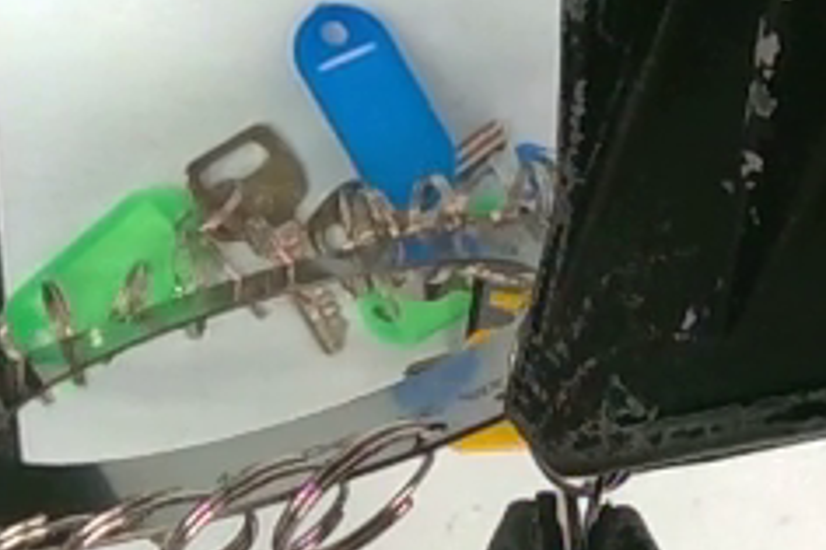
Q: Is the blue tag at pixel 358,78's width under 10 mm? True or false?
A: False
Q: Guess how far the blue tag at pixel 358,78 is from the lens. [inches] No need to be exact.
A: 12 in
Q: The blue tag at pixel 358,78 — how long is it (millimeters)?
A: 43 mm
